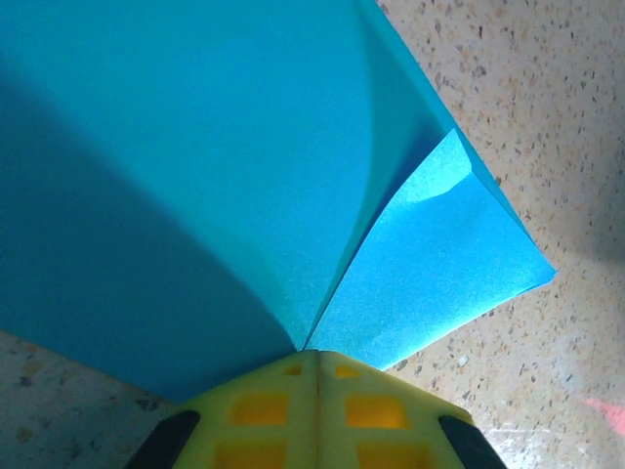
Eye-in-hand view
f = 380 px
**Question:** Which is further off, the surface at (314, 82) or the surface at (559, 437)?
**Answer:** surface at (559, 437)

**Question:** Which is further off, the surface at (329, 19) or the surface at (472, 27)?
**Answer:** surface at (472, 27)

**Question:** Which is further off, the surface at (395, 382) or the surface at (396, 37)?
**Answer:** surface at (396, 37)

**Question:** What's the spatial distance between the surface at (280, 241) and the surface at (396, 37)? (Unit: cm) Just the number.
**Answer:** 6.2

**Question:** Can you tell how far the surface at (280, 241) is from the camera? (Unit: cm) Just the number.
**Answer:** 8.3

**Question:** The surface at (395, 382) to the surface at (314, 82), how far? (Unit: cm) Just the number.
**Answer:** 6.5

